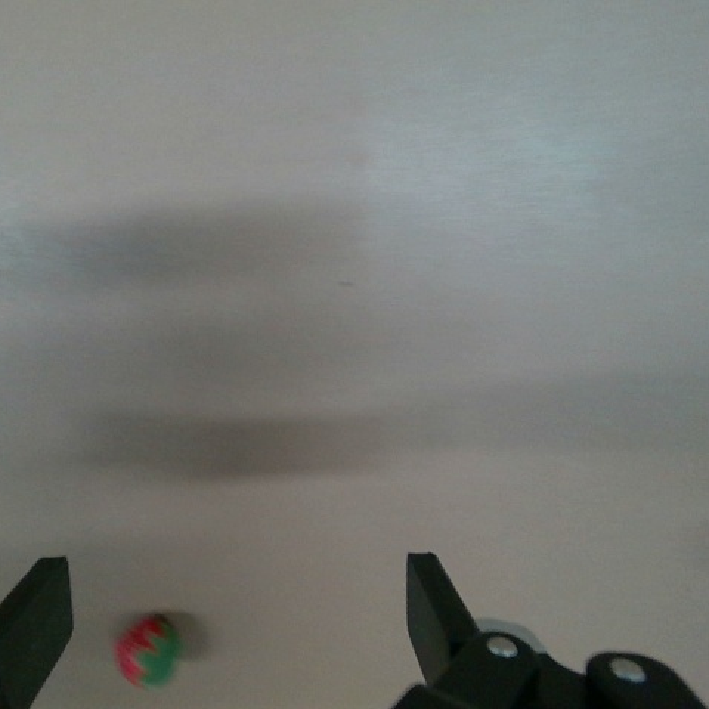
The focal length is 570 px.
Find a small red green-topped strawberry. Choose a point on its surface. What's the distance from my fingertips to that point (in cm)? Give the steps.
Where the fingertips would meet: pixel (239, 564), depth ≈ 16.4 cm
Small red green-topped strawberry: pixel (149, 646), depth ≈ 29.4 cm
Forward = object depth − fingertip depth = 29.4 − 16.4 = 13.0 cm
Right of the fingertips ≈ -5.5 cm
Down from the fingertips ≈ 9.0 cm
Total distance = √(forward² + right² + down²) = √(13.0² + (-5.5)² + 9.0²) = 16.7 cm
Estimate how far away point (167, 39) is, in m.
0.24
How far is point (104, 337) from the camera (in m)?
0.27
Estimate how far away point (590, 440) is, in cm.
26.1
